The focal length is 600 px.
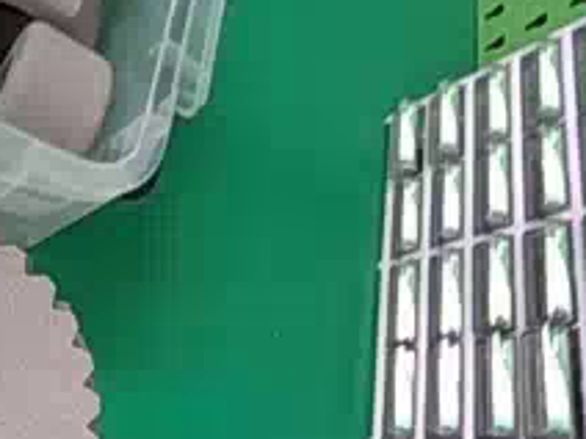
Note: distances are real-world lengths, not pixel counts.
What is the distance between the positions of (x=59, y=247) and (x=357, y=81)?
372 millimetres

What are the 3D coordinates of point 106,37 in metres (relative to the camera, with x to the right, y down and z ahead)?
(-0.115, -0.112, 0.362)

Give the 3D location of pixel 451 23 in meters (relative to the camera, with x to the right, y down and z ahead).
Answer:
(0.187, -0.236, 0.782)

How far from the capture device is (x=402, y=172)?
58.6 centimetres

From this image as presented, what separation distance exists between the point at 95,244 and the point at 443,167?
1.038 feet

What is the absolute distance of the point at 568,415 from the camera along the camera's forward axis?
0.393 metres

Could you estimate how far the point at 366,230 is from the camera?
1.897ft

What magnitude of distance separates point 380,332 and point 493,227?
12.9 centimetres

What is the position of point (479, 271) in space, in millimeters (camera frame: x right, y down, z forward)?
(141, 42, 487)

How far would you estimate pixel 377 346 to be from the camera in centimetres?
54.0

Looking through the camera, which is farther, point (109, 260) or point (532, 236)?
point (532, 236)

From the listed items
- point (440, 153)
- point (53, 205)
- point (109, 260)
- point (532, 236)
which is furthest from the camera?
point (440, 153)

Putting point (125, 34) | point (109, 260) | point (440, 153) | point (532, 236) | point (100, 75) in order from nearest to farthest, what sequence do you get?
1. point (100, 75)
2. point (125, 34)
3. point (109, 260)
4. point (532, 236)
5. point (440, 153)

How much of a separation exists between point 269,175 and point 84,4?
0.226m

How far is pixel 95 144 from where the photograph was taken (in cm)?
30.8

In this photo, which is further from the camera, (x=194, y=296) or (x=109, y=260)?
(x=194, y=296)

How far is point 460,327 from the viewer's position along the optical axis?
1.577 ft

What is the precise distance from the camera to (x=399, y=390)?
1.632 feet

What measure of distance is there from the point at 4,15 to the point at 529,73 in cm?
40.6

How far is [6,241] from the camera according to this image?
1.088 ft

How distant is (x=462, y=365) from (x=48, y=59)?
360mm

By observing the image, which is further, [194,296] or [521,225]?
[521,225]

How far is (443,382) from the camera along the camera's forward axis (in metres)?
0.471
